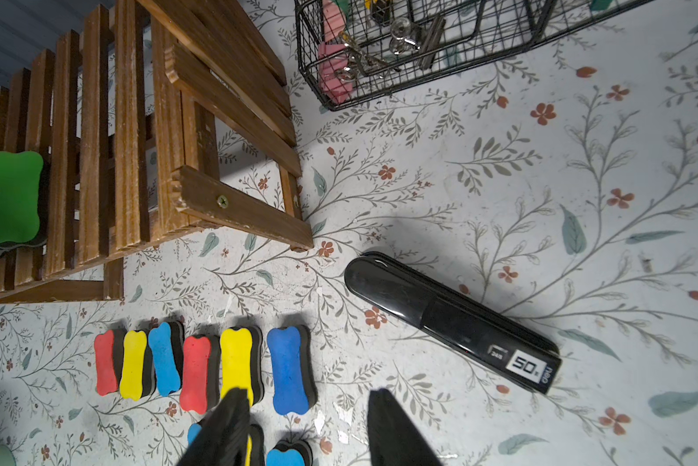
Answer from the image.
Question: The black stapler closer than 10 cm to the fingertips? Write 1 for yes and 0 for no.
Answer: 0

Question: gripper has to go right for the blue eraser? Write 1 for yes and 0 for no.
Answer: 0

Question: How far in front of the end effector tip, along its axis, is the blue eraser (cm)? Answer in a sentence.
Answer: Measured along the approach axis, the fingertips are short of the blue eraser by 12.8 cm.

